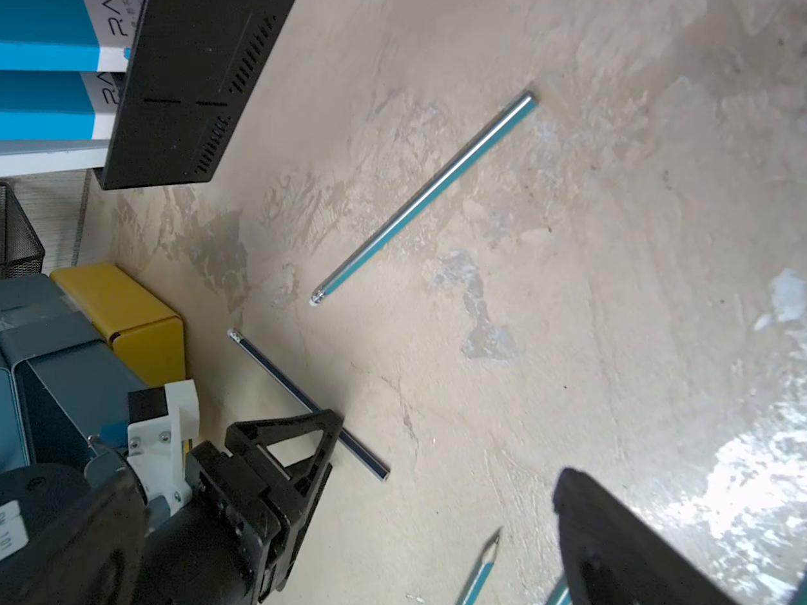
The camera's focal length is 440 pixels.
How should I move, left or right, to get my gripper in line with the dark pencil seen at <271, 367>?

Hmm, left.

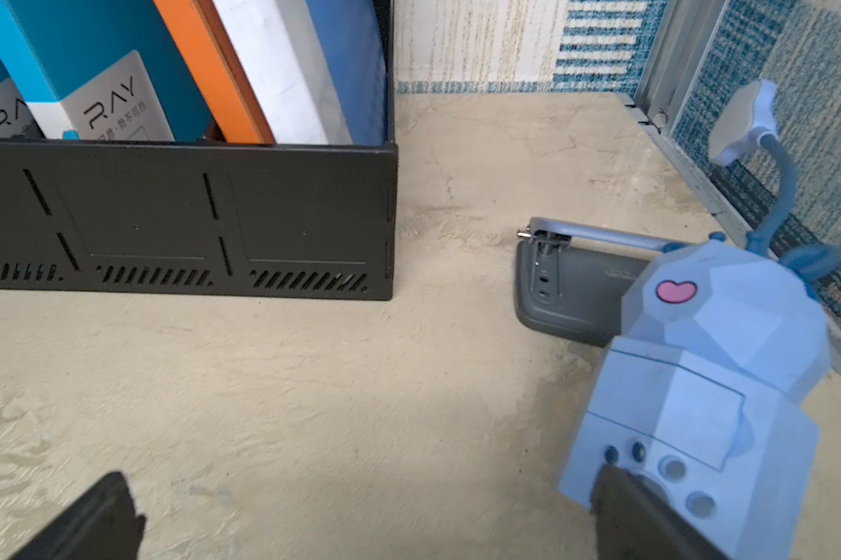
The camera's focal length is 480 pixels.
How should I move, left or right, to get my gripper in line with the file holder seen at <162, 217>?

Hmm, left.

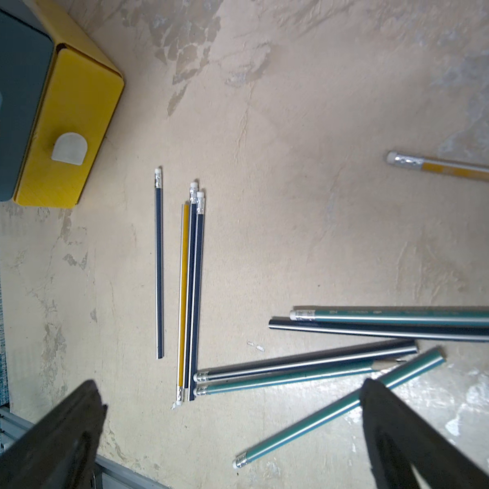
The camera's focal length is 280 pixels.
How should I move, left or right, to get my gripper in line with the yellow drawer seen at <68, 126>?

Hmm, left.

